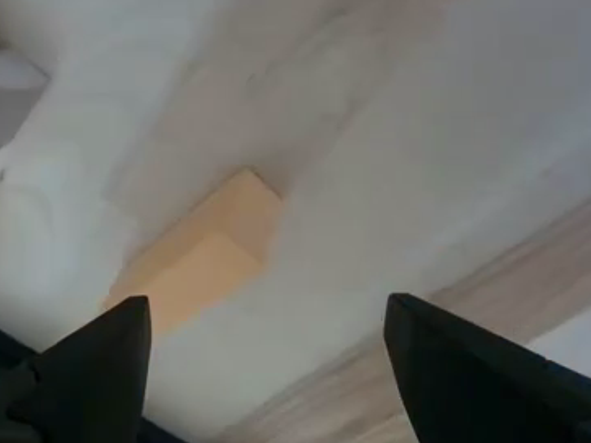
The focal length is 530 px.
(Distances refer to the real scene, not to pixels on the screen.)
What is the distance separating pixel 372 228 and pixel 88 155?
0.085m

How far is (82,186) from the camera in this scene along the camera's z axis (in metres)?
0.156

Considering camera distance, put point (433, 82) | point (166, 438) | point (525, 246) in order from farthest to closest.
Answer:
point (166, 438) > point (525, 246) > point (433, 82)

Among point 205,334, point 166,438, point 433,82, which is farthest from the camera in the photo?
point 166,438

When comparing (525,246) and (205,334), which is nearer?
(525,246)

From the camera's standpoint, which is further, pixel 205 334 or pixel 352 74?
pixel 205 334

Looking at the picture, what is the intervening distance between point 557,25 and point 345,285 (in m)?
0.085

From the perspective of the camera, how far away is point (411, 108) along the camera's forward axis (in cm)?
13.3

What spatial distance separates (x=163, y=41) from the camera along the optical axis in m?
0.129

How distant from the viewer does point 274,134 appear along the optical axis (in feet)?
0.460

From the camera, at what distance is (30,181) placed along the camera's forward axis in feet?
0.515

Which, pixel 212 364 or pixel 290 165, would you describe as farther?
pixel 212 364

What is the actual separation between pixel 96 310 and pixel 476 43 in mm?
147

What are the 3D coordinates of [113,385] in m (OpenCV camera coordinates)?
(-0.028, 0.025, 0.078)

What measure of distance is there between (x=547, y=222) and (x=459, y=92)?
1.71 inches

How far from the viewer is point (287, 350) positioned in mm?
184

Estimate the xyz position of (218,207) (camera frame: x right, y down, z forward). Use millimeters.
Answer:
(-20, -4, 138)

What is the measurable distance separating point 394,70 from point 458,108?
0.018 metres

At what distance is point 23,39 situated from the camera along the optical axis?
0.132 metres

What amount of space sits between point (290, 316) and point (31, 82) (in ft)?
0.347

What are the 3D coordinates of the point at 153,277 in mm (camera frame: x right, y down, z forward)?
(-37, 15, 135)

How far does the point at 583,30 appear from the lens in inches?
4.72

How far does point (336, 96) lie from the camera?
0.133 m
